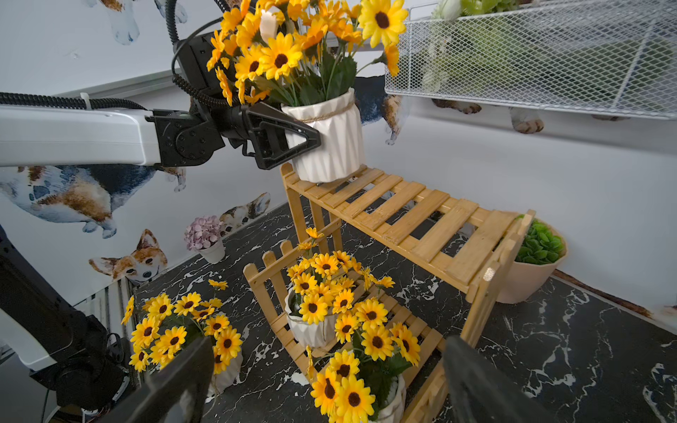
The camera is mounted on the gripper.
Q1. From the fingertips, how would one move along the gripper's axes to arrive at the white pot seen at (328, 163) (cm)? Answer in JSON. Positive means right and up and forward.
A1. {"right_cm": -0.3, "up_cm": 1.5, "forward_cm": 20.4}

Q2. How far away along the pointing direction is the beige pot seen at (527, 276) from the gripper fingertips (cm)? Answer in JSON.
A2. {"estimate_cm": 24.4}

Q3. How far forward is the wooden bar seen at (419, 213), measured from the fingertips along where the gripper points (cm)? Answer in JSON.
A3. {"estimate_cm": 16.5}

Q4. Measure the sideways offset of the beige pot seen at (527, 276) from the jaws. Give it in cm. Answer in JSON. Use signs: + is right.
A4. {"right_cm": 32.4}

Q5. Give me the side offset to the wooden bar seen at (419, 213), measured from the fingertips. Give it in cm. Answer in JSON. Count right as positive.
A5. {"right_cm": 9.6}

